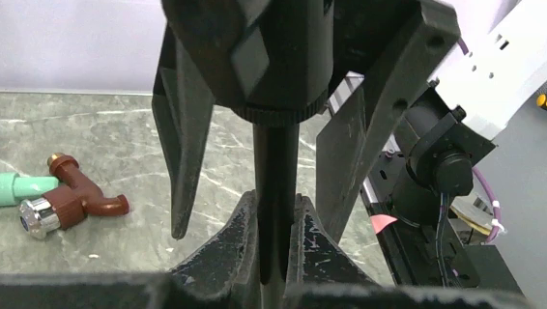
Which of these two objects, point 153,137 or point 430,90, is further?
point 153,137

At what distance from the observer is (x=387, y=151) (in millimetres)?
532

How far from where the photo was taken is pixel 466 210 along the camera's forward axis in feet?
1.516

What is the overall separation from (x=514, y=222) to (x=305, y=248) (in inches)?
18.79

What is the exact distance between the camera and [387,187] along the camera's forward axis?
48.9 centimetres

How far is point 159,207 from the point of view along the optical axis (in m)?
0.441

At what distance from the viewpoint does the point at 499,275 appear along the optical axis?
0.413 metres

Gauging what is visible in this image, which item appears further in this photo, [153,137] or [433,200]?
[153,137]

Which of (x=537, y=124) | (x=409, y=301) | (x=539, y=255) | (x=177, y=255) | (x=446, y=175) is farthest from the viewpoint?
(x=537, y=124)

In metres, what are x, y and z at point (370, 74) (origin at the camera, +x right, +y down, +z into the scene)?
(0.047, -0.039, 0.199)

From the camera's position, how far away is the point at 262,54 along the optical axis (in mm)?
97

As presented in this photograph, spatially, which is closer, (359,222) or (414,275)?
(414,275)

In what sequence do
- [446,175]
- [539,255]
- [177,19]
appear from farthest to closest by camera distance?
[539,255] → [446,175] → [177,19]

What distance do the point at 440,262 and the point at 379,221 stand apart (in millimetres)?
79

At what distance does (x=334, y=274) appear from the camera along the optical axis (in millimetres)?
78

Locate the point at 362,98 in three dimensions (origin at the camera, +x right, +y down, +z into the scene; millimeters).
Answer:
(44, -27, 201)

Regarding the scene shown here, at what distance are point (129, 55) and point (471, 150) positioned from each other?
0.471 m

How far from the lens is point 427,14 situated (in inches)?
6.60

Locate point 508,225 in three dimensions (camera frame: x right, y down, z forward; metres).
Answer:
(0.277, 0.084, 0.472)

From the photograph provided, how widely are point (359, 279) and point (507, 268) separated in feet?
1.406

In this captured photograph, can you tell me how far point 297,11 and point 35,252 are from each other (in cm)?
38.5

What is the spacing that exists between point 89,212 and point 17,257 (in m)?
0.068

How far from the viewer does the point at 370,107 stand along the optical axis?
0.629 feet
